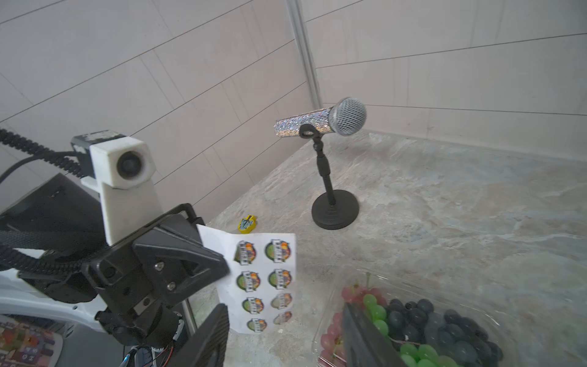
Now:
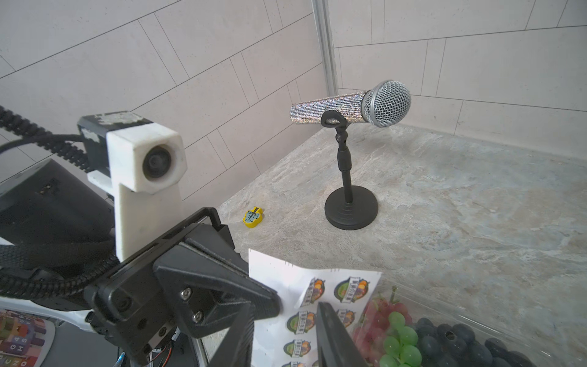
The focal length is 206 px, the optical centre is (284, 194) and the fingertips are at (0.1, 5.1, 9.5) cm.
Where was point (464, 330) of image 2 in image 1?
[424, 303]
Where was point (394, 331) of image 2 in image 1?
[367, 310]
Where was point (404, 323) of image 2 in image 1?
[375, 303]
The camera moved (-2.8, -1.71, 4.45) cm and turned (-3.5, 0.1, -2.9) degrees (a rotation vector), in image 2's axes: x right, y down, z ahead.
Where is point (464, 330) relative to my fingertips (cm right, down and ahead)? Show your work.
In image 1: (424, 303)
Lens distortion: small
With the camera's turn undone = (424, 303) rotated by (3.5, -0.1, 2.9) degrees = (414, 294)
Parallax in x = 414 - 464 = -50 px
Pixels from centre = 414 - 284 = 130 px
Depth = (focal length × move right - pixels from centre × move ahead) / parallax = (206 × (-2.8) - 130 × 4.45) / (-50) = (-576.8 - 578.5) / (-50) = -1155.3 / (-50) = 23.1 cm
Right of the camera ≈ 20.3 cm
Down from the camera ≈ 14.2 cm
From the fingertips = (right, down, depth) - fingertips = (20.3, 14.2, 23.1) - (0.1, 5.1, 9.5) = (20.2, 9.1, 13.6) cm
Would closing now pinch that exact spot? no
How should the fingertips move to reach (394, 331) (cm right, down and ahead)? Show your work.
In image 1: (367, 310)
Lens distortion: small
With the camera's turn undone = (367, 310) rotated by (3.5, -0.1, 2.9) degrees = (358, 298)
Parallax in x = 358 - 394 = -36 px
Pixels from centre = 358 - 284 = 74 px
Depth = (focal length × move right - pixels from centre × move ahead) / parallax = (206 × (-2.8) - 74 × 4.45) / (-36) = (-576.8 - 329.3) / (-36) = -906.1 / (-36) = 25.2 cm
Right of the camera ≈ 13.6 cm
Down from the camera ≈ 15.6 cm
From the fingertips = (right, down, depth) - fingertips = (13.6, 15.6, 25.2) - (0.1, 5.1, 9.5) = (13.5, 10.5, 15.7) cm
Would closing now pinch that exact spot? no
